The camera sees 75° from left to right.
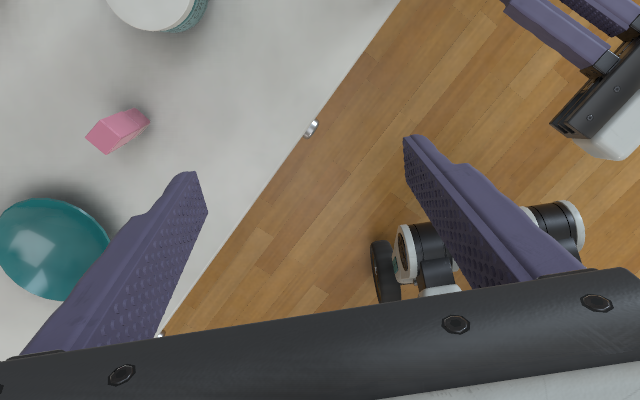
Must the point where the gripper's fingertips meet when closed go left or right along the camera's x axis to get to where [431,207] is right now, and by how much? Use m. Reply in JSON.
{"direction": "right", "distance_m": 0.053}

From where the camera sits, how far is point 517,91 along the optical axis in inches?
45.72

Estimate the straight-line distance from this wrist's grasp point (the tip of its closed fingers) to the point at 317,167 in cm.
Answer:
101.5

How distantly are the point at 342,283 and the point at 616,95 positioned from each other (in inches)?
45.04

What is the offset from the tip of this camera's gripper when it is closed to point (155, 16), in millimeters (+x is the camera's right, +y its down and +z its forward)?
(-117, -128, 108)

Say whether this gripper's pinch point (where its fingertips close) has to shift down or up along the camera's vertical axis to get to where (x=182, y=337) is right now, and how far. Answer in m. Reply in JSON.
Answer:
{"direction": "down", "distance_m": 0.038}

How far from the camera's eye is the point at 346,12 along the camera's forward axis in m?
0.38

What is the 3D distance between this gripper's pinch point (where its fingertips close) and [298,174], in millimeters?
1021

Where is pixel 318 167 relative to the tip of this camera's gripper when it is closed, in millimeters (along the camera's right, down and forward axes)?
(4, -84, 1012)

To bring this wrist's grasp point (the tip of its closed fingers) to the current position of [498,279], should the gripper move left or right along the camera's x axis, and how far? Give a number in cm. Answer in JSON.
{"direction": "right", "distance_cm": 5.5}

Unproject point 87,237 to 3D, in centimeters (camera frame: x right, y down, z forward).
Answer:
(-24.9, 4.0, 44.3)

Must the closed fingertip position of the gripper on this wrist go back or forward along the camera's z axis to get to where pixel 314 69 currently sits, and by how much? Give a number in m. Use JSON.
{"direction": "forward", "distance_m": 0.186}

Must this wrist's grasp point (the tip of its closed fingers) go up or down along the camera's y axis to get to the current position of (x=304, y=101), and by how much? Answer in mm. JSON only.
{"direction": "up", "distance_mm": 84}

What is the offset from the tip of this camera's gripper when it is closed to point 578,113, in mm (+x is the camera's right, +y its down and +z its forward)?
(190, -49, 83)

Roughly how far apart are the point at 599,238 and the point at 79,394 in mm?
1586

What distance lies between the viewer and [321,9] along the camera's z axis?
1.231ft

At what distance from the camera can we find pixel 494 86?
115.4cm

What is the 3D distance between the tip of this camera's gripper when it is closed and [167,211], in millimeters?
70

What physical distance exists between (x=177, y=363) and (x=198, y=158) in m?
0.37

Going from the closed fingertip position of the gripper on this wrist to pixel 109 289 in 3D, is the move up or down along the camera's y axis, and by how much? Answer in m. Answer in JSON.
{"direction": "down", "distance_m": 0.038}
